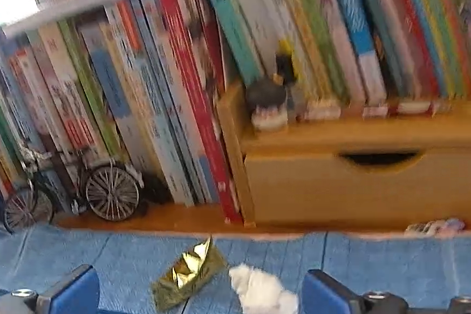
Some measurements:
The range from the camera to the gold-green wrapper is 32 cm.
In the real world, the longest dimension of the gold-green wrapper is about 7 cm.
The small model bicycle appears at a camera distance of 44 cm.
